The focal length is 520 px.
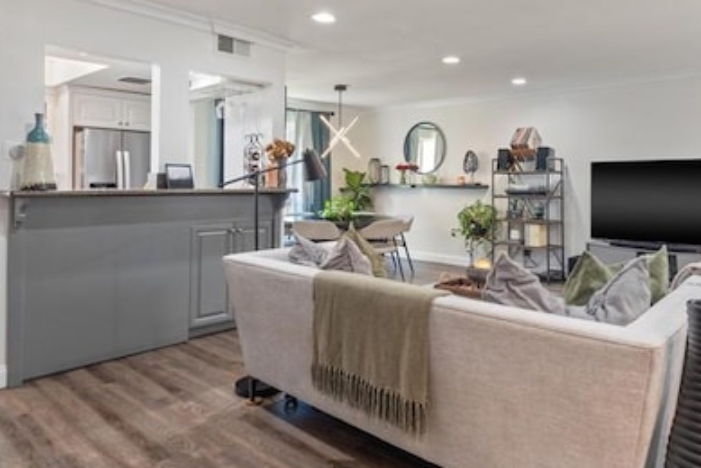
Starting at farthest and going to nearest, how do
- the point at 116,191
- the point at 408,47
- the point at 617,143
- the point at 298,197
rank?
the point at 298,197 > the point at 617,143 > the point at 408,47 > the point at 116,191

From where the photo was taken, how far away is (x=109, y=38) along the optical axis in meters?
3.64

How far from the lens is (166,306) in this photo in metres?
4.03

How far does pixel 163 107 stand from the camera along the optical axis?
157 inches

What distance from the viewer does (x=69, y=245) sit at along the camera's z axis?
357 cm

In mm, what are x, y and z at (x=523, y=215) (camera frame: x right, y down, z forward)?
(2254, -253, 6519)

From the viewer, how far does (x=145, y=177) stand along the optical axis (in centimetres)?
633

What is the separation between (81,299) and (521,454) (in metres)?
2.95

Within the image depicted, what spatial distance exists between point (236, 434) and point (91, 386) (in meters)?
1.17

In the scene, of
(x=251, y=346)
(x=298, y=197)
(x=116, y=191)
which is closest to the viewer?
(x=251, y=346)

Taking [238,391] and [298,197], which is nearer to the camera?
[238,391]

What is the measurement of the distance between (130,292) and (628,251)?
4.85 m

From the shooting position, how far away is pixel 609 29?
12.2 feet

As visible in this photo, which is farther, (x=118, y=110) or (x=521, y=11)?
(x=118, y=110)

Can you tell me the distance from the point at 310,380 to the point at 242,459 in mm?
424

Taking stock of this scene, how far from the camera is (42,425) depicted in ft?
9.58

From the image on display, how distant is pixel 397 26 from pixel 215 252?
7.41 ft

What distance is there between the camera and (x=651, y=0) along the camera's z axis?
3.04 meters

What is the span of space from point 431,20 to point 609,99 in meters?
3.24

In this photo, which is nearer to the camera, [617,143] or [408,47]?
[408,47]

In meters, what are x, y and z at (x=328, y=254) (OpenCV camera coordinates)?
(-0.10, 0.10, 2.84)

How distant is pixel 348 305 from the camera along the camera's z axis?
2.25 metres

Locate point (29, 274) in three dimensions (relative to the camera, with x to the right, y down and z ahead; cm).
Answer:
(-188, 22, 345)
